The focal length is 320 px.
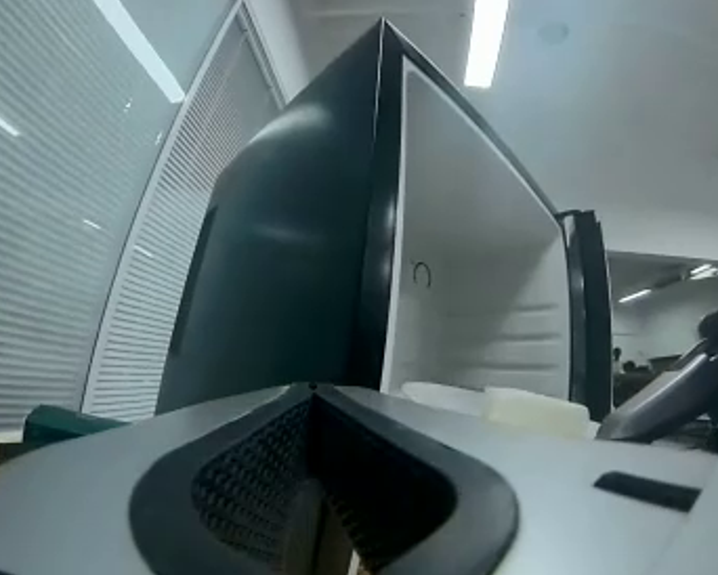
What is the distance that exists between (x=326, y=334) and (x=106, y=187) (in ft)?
2.746

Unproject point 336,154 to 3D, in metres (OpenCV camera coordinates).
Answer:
(-0.012, -0.077, 0.174)

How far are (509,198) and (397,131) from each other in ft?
0.774

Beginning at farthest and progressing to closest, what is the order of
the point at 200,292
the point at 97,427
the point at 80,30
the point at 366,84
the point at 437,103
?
the point at 80,30, the point at 97,427, the point at 200,292, the point at 437,103, the point at 366,84

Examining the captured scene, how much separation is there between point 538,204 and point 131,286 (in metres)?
0.957

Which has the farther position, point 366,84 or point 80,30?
point 80,30

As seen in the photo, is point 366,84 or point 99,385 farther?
point 99,385

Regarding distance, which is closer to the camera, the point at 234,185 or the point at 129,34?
the point at 234,185

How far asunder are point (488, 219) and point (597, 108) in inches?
109.88

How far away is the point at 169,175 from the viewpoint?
849 millimetres

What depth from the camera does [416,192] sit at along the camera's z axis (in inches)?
13.61

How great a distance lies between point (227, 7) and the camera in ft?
3.123

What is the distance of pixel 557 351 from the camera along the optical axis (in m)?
0.409

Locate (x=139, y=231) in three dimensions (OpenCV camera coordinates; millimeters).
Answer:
(-626, -143, 769)

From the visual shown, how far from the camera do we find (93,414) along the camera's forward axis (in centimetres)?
66.4

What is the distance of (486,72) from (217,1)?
5.799 feet

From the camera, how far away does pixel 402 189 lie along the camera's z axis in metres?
0.167

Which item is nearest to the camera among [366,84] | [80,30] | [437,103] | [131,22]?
[366,84]

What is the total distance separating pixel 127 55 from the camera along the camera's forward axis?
57.7cm

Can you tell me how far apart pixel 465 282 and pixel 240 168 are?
390 millimetres

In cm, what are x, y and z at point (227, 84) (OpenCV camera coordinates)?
(-54.3, -85.2, 109.0)

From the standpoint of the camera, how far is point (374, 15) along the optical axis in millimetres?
1767

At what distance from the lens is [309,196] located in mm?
184
